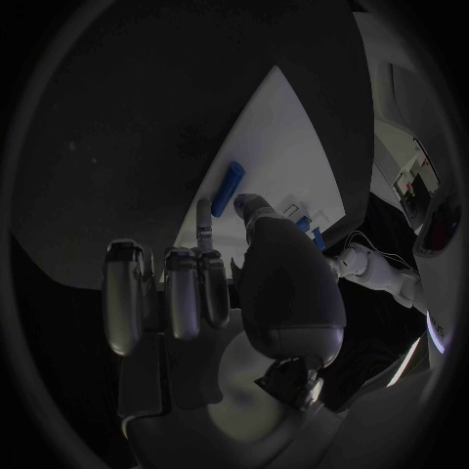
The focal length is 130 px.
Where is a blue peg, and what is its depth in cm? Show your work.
Location: (230, 188)
Endpoints: (213, 216), (239, 164)
Apparent size = √((239 - 213)² + (216 - 164)²) = 58 px
Actual size ≈ 5.2 cm
Depth = focal length · actual size / apparent size = 130 · 5.2 / 58 = 11.7 cm
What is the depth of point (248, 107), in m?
0.079
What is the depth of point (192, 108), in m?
0.073
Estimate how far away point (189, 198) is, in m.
0.137
